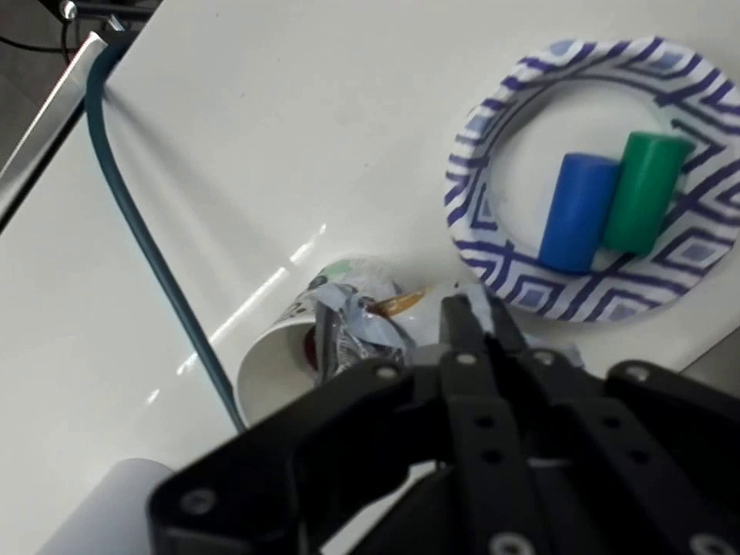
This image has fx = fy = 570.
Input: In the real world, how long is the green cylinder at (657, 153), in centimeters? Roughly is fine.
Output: About 6 cm.
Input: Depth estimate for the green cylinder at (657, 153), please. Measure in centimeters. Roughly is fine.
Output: About 28 cm.
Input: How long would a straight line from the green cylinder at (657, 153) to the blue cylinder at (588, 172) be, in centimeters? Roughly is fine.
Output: About 3 cm.
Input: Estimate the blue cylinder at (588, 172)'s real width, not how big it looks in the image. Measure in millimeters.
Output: About 29 mm.
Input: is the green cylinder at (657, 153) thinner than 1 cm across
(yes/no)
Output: No.
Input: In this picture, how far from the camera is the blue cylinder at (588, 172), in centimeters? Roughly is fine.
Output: About 29 cm.
